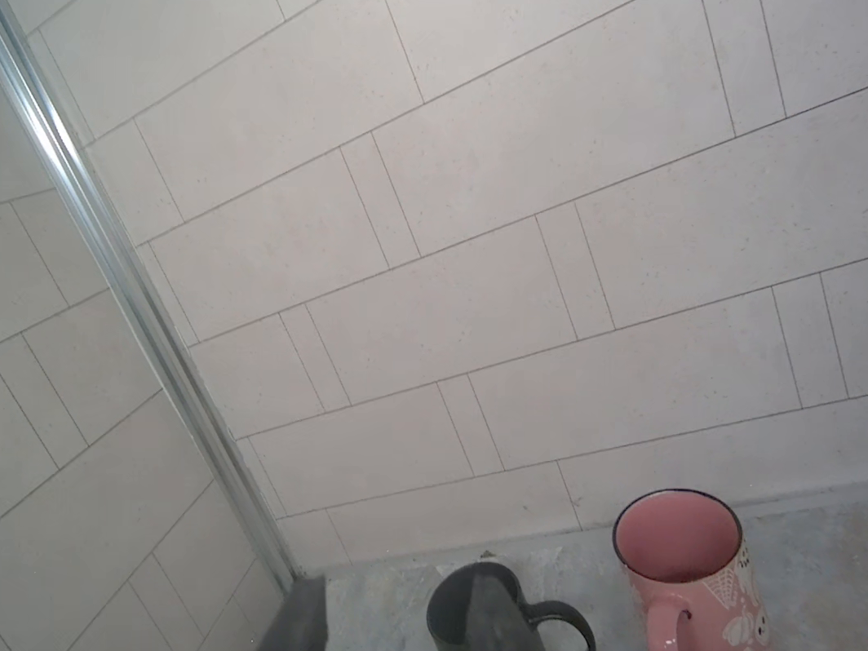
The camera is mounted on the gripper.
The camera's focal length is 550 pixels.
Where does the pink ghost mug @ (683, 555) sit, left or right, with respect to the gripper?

right

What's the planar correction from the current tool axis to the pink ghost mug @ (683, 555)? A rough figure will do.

right by 23 cm; down by 29 cm

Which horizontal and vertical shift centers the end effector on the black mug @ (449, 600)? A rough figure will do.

right by 4 cm; down by 35 cm

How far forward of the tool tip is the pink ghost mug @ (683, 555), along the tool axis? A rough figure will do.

around 23 cm

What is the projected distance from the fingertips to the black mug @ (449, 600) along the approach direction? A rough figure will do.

around 24 cm

